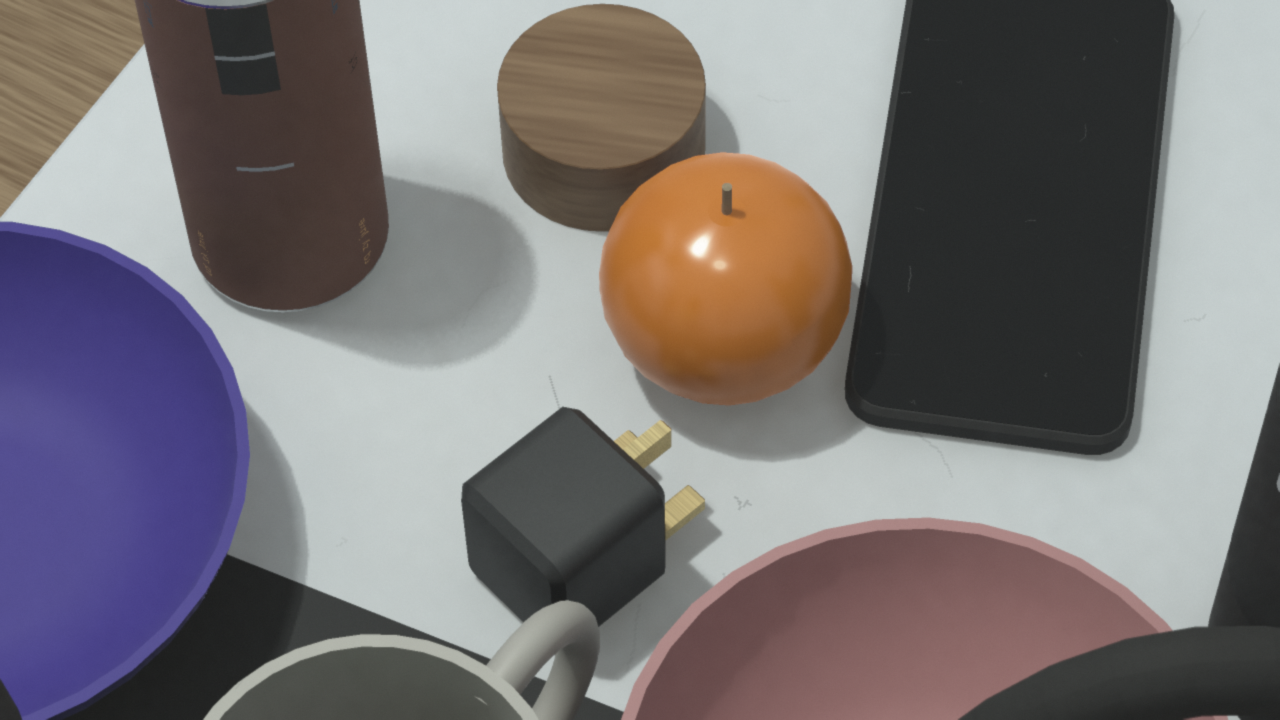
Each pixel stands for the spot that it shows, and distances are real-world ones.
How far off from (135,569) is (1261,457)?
0.278m

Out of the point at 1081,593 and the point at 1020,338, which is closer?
the point at 1081,593

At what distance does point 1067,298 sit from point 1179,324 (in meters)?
0.031

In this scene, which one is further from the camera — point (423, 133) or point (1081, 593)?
point (423, 133)

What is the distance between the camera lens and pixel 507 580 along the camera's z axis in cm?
79.4

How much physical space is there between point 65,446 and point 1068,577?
0.847 feet

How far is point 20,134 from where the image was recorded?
1.793 m

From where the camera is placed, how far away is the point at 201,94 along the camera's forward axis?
30.66 inches

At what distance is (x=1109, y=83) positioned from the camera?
0.885 metres

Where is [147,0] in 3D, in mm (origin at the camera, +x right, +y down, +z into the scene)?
(-115, -84, 760)

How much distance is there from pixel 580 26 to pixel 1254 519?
24.2 cm

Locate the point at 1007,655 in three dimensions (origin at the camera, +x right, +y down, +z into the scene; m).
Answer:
(0.087, 0.070, 0.774)

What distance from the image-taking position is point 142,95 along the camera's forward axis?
898 mm

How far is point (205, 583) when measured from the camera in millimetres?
770

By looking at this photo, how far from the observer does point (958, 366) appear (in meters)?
0.836

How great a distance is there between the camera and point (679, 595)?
2.660ft

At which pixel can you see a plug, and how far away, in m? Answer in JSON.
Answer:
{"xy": [573, 517], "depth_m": 0.775}

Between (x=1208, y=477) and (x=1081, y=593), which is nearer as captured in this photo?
(x=1081, y=593)
